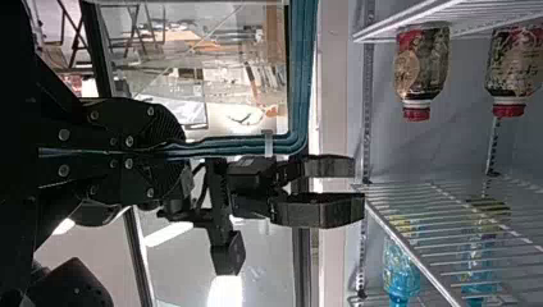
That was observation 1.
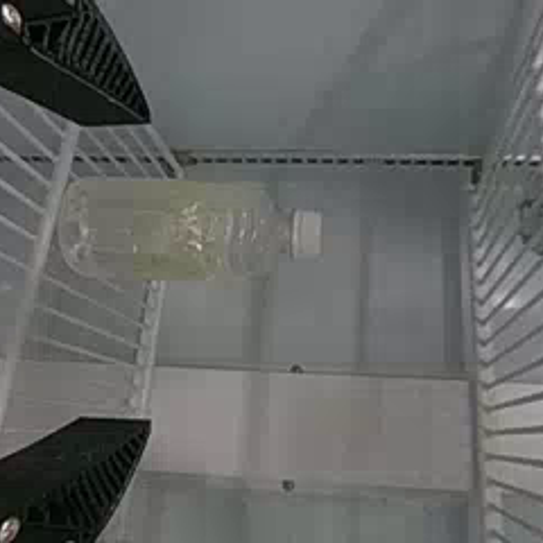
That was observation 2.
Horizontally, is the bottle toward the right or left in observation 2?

Left.

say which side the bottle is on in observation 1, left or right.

Right.

